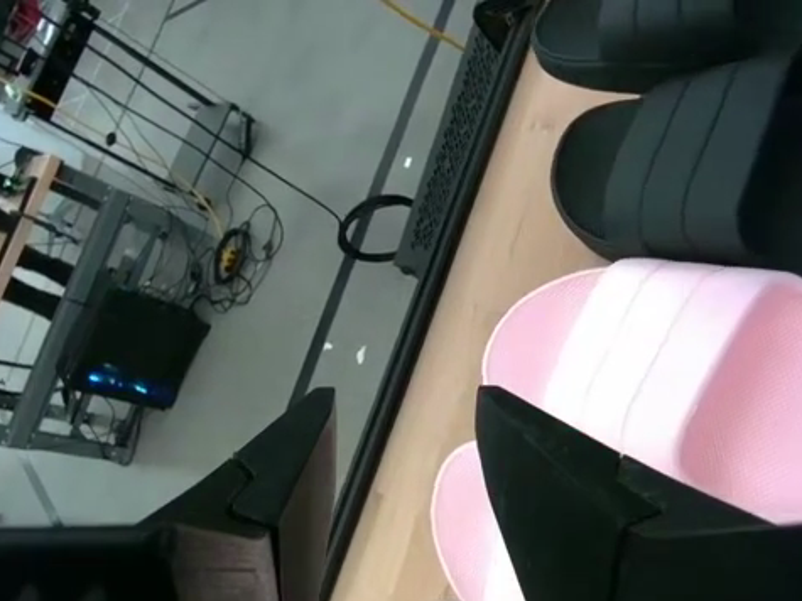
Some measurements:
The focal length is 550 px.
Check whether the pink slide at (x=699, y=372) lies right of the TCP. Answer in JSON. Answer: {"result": true}
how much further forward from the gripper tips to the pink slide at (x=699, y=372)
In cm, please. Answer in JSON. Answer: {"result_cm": 8.3}
